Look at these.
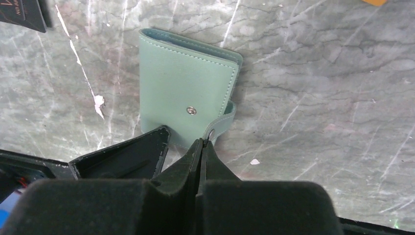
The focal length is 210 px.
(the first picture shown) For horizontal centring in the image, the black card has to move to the right.
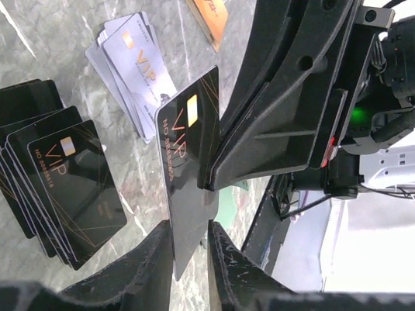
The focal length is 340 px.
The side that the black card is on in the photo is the left.
